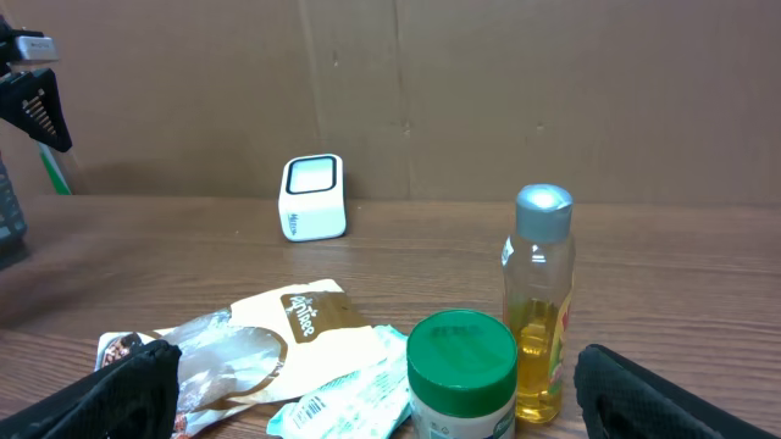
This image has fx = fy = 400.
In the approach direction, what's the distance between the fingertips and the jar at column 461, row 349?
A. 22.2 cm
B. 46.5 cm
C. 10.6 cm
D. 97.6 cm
C. 10.6 cm
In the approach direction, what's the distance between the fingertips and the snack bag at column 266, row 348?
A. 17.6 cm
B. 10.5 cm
A. 17.6 cm
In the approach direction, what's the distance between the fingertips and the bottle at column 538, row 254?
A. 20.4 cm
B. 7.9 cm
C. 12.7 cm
C. 12.7 cm
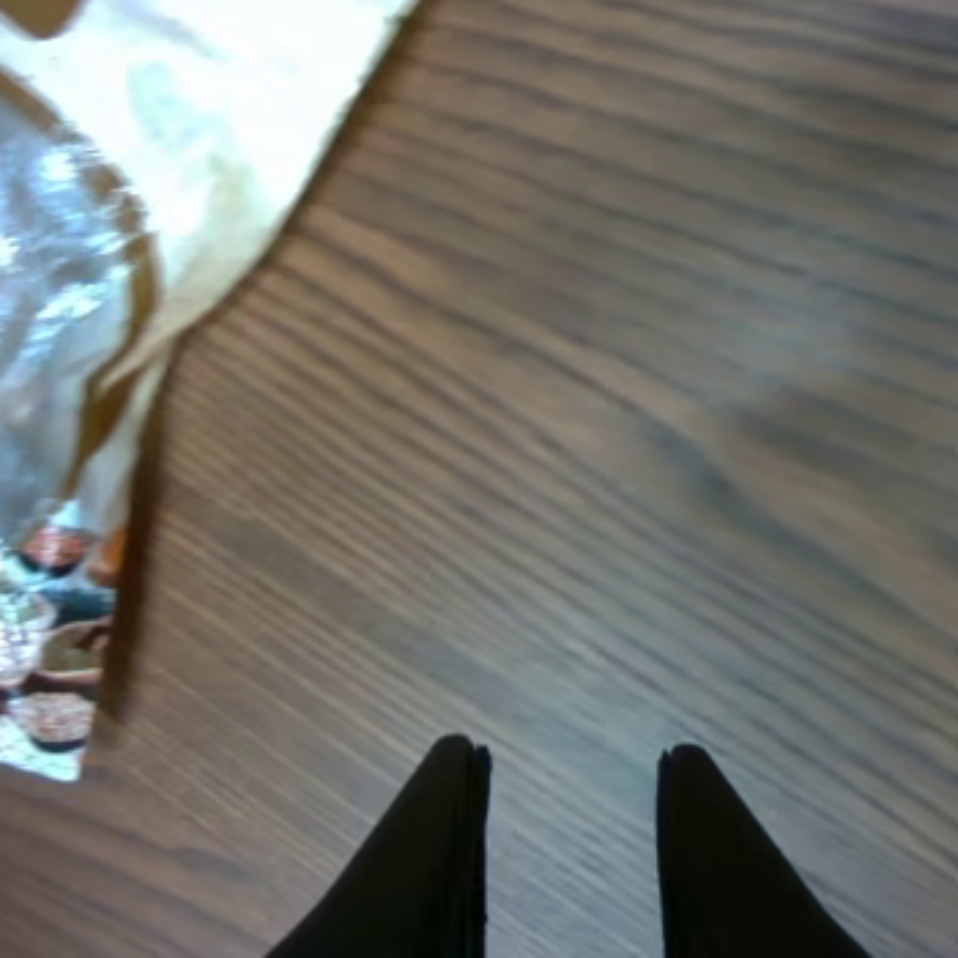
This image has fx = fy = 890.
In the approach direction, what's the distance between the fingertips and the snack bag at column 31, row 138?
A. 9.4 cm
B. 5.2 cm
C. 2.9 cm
A. 9.4 cm
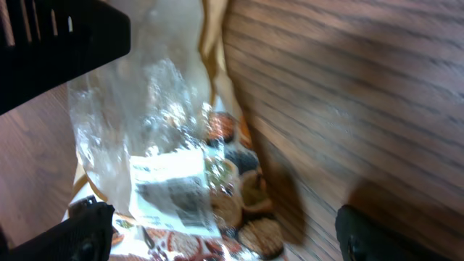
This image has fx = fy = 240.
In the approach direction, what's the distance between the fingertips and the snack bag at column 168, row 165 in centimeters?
1.5 cm
